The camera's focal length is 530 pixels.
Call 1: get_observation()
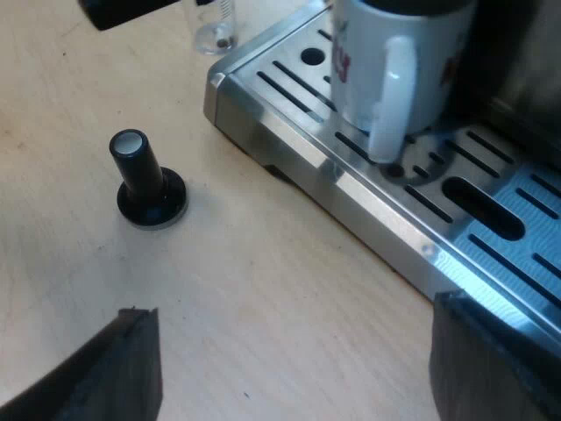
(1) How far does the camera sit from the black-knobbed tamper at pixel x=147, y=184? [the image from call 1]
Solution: 0.371 m
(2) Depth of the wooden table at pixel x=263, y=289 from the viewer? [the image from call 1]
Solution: 0.365 m
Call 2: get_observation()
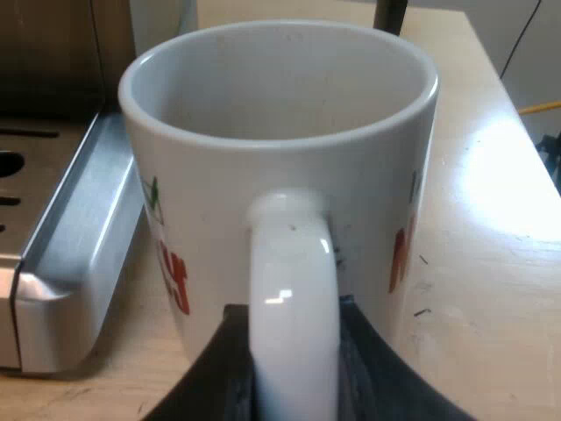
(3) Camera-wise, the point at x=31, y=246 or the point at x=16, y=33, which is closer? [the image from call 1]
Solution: the point at x=31, y=246
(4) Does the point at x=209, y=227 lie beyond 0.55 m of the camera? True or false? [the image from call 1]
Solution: false
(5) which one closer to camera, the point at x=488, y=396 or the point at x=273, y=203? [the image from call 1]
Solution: the point at x=488, y=396
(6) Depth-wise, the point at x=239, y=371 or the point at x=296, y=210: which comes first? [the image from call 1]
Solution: the point at x=239, y=371
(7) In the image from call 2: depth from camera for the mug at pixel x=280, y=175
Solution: 0.119 m
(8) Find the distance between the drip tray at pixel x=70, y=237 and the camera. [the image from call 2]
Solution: 0.224 m
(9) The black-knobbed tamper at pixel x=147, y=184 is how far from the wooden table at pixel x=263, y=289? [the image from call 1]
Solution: 0.108 m
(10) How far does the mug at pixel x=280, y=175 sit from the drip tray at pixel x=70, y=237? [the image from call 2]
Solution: 0.139 m
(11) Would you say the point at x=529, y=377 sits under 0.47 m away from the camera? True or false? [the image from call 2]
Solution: true
